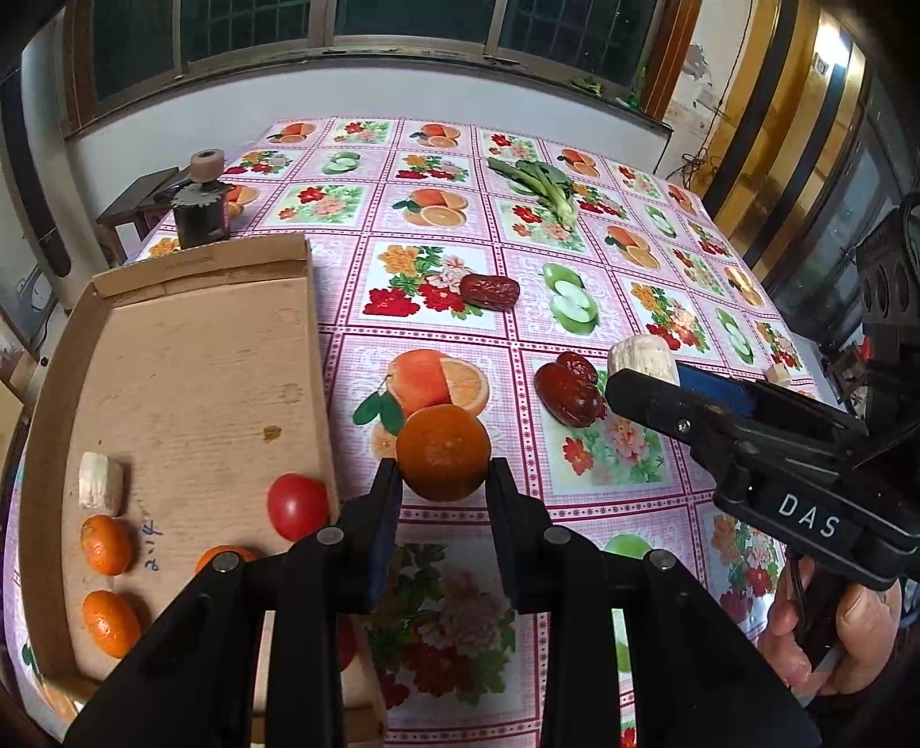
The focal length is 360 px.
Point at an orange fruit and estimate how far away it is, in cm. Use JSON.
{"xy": [442, 445], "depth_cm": 11.1}
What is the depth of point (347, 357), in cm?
22.6
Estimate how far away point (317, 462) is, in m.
0.178
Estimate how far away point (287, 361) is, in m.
0.212
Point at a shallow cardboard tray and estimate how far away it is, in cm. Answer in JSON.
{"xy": [187, 367], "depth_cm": 19.2}
